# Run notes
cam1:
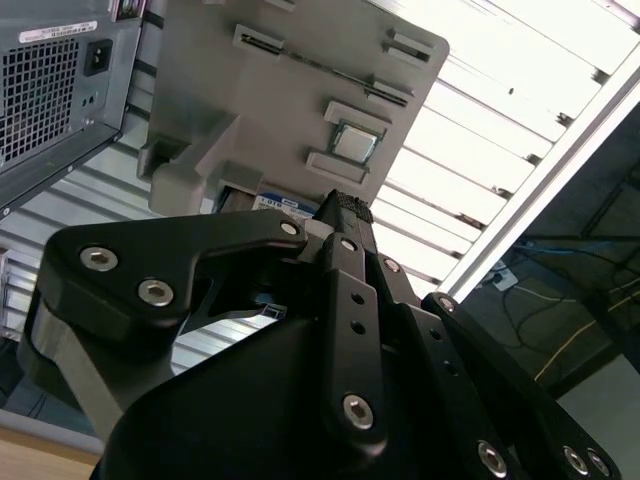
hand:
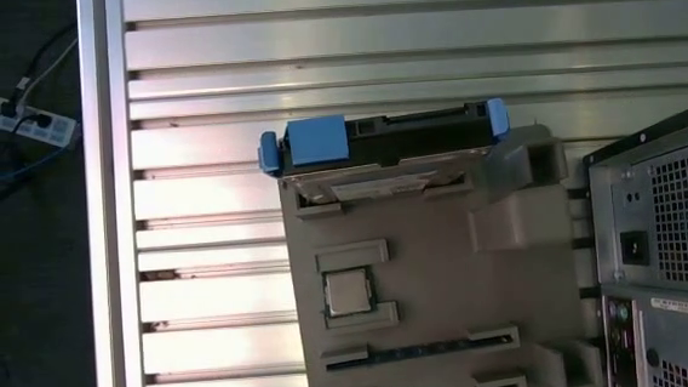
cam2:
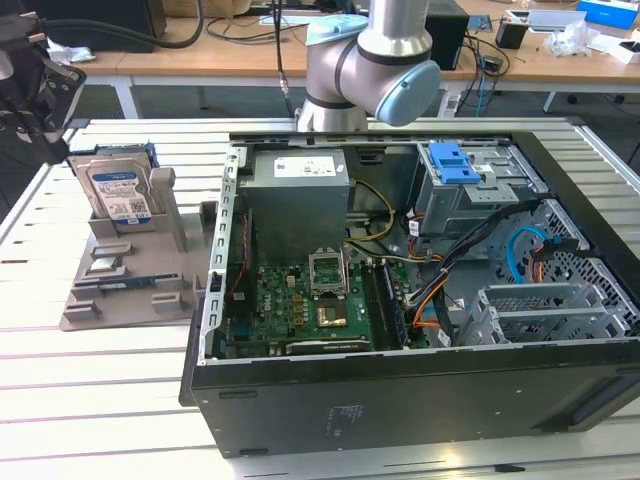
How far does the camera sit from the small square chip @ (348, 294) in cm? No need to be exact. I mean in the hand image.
36 cm
